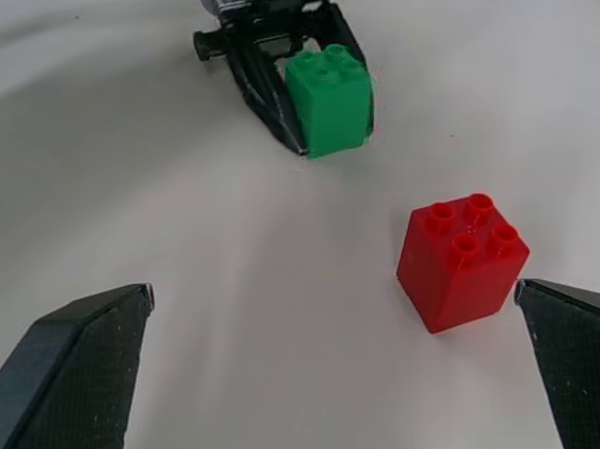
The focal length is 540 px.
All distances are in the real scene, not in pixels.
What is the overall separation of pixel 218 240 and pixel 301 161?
6.5 centimetres

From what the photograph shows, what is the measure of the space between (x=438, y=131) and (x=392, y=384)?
5.98 inches

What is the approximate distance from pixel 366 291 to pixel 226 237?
2.56 inches

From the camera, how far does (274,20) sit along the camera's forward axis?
28.9 cm

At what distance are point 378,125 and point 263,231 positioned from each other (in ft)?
0.322

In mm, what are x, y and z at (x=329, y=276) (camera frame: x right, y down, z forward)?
(12, 21, 217)

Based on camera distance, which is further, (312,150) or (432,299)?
(312,150)

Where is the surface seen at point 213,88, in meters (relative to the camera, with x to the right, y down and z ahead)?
(-0.049, -0.077, 0.309)

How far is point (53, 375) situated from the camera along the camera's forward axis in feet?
0.211

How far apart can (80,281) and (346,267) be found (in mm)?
106

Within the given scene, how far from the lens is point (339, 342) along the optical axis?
0.644 ft

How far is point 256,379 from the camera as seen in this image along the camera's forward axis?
186 millimetres

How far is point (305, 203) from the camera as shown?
0.249 m

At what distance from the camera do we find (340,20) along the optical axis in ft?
0.965

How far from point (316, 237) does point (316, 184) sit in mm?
35

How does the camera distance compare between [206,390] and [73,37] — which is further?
[73,37]

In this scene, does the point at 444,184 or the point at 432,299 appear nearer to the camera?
the point at 432,299

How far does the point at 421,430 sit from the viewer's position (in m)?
0.173

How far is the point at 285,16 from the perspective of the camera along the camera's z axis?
11.36 inches

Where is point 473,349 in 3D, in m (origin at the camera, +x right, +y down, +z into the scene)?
(0.064, 0.046, 0.194)

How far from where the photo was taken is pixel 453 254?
0.566 feet
